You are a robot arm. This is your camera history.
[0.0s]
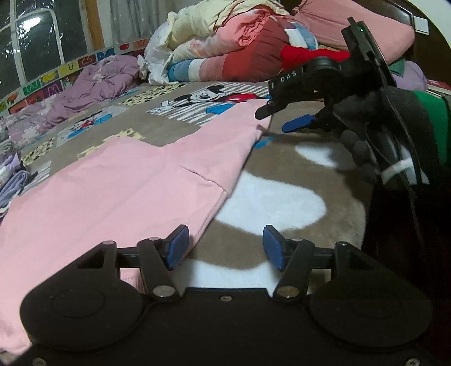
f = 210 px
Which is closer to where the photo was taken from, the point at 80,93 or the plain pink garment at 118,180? The plain pink garment at 118,180 is in front.
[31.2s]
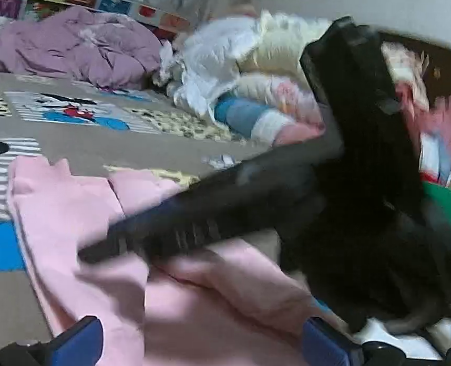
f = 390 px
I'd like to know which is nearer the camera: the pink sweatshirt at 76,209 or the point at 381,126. Pretty sure it's the point at 381,126.
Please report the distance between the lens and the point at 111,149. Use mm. Somewhere near 602 millimeters.
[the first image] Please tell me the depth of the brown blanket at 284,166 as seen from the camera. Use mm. 229 millimeters.
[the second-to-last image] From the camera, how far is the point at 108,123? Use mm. 546 millimeters, roughly.
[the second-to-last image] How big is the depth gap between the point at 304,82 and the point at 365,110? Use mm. It's 21 millimeters deeper.
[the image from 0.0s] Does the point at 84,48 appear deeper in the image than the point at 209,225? yes
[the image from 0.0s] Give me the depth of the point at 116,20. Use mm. The camera is 1186 millimeters from the point at 116,20.
